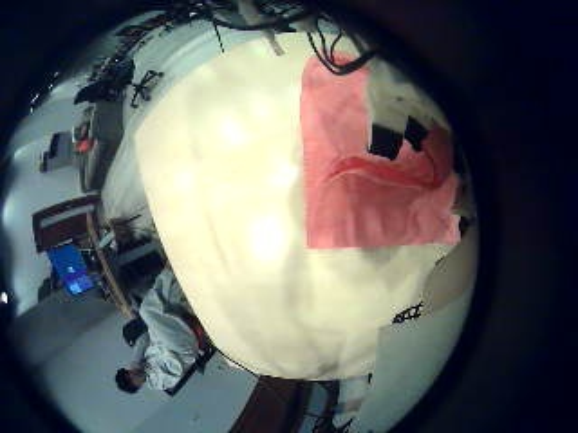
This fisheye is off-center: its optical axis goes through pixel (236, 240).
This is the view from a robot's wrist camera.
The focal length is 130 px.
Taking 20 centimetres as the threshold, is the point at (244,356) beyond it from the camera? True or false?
True
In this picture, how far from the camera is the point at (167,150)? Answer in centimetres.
About 20.0 centimetres
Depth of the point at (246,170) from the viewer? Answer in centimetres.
About 15.5 centimetres
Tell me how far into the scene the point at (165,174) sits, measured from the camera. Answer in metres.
About 0.218 metres
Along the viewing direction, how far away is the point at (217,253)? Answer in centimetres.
About 21.8 centimetres
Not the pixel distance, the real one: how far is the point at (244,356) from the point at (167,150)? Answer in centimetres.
About 52.2 centimetres
